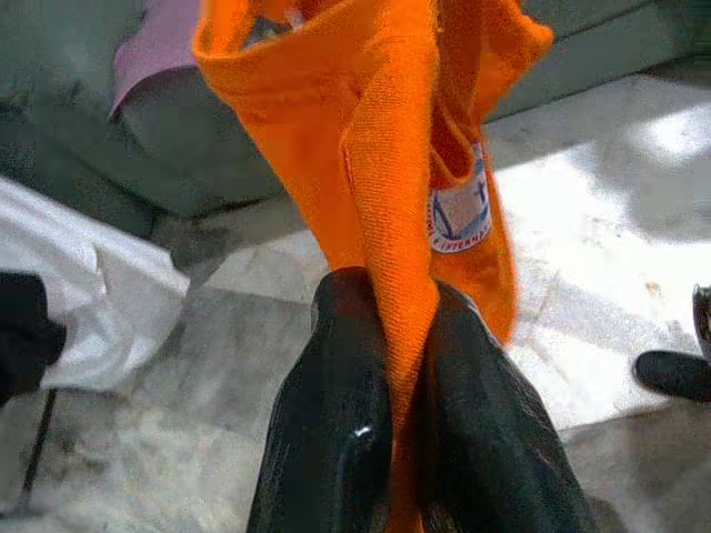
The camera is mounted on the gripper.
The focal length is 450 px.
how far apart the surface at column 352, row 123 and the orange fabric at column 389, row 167 1.4 centimeters.
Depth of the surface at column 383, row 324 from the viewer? 6.8 centimeters.
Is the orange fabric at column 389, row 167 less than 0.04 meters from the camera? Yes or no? No.
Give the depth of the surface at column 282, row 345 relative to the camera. 95.5 centimeters.
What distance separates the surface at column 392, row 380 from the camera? 6.6 centimeters.
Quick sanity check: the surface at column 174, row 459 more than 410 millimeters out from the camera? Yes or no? Yes.
